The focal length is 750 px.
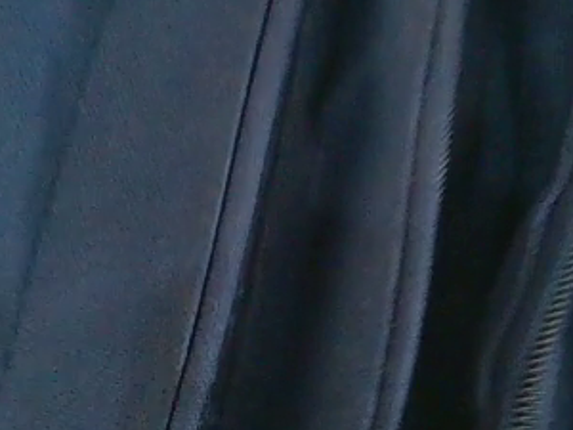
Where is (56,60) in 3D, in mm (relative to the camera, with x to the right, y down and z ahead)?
(-46, -31, 154)

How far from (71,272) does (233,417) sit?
0.041 metres

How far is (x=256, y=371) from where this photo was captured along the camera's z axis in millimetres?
137

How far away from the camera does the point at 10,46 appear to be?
0.503 feet

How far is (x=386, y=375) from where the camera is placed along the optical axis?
0.397 ft

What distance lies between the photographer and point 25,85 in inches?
6.01

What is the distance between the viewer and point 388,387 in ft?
0.395

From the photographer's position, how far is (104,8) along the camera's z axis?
0.514ft

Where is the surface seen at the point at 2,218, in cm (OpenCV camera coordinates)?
(-5.5, 0.1, 14.8)

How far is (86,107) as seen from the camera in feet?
0.498

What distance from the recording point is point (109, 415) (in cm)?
13.1

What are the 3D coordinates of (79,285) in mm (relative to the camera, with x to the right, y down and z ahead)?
(-38, 13, 141)

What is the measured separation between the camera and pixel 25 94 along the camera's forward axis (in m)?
0.152
